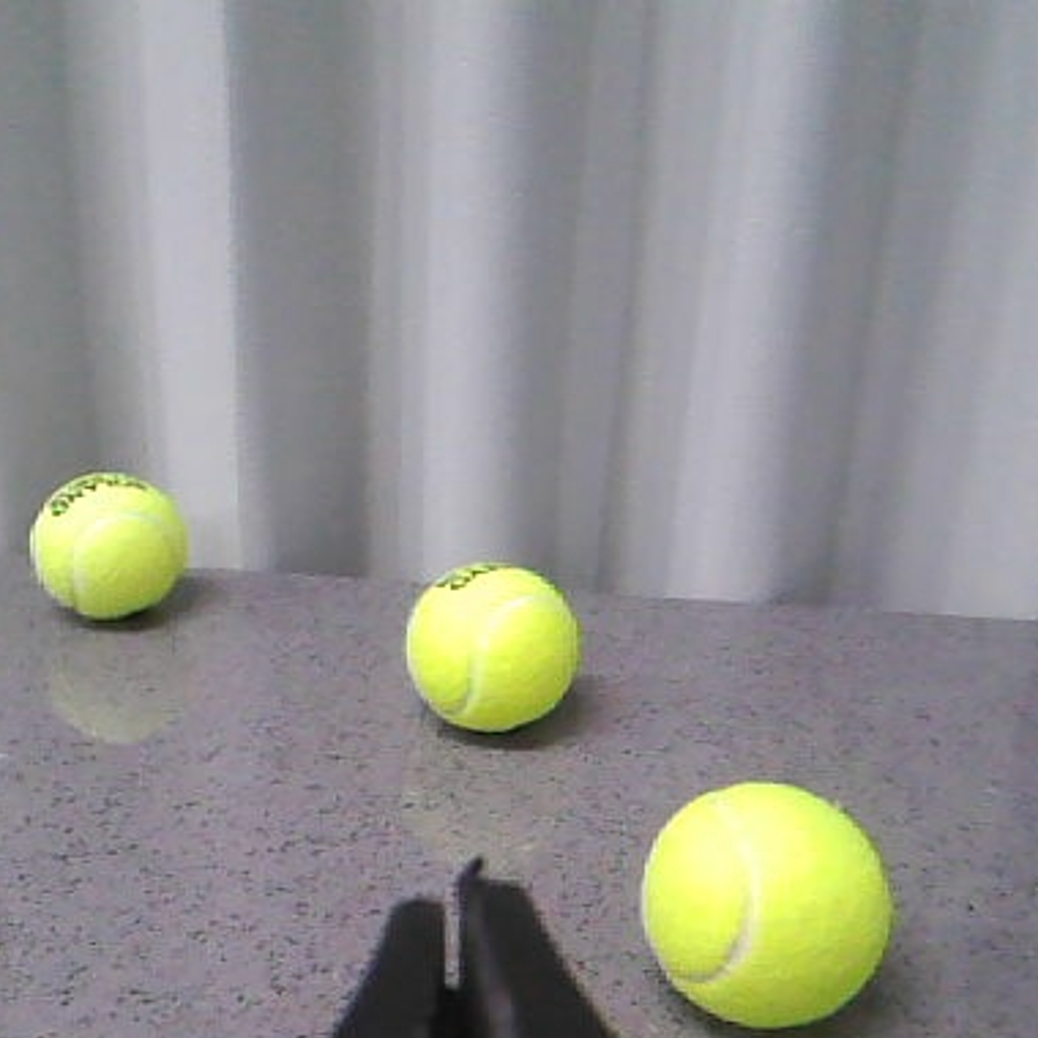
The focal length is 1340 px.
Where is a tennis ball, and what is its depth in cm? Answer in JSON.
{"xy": [763, 894], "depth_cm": 35.0}
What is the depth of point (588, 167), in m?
0.62
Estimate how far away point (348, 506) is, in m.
0.71
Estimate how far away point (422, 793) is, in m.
0.49
